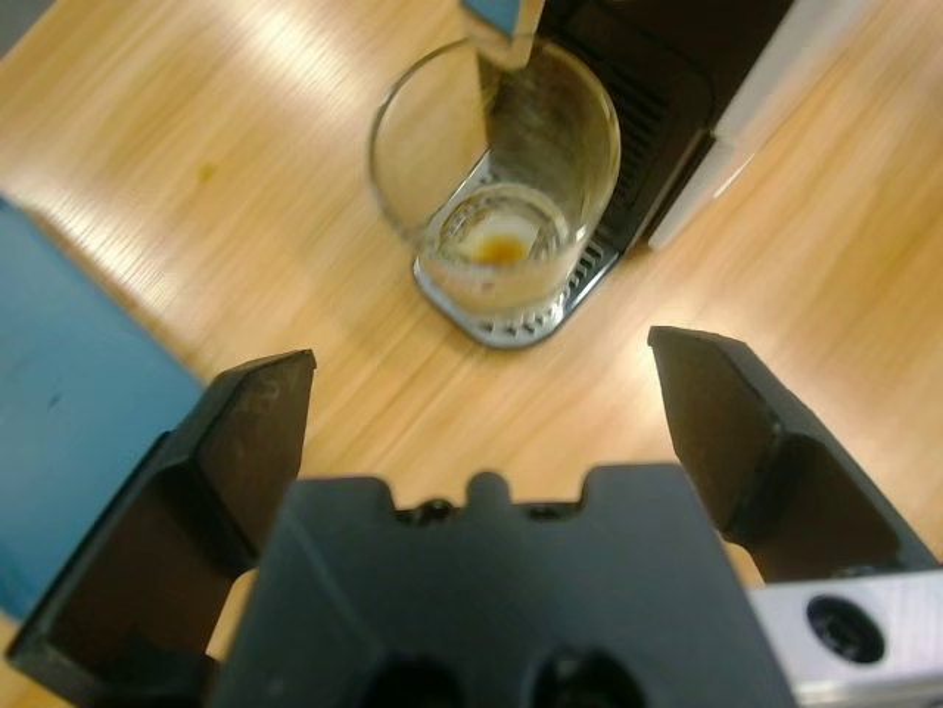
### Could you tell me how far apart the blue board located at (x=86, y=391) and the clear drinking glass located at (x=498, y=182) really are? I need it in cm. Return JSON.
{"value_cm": 25.0}

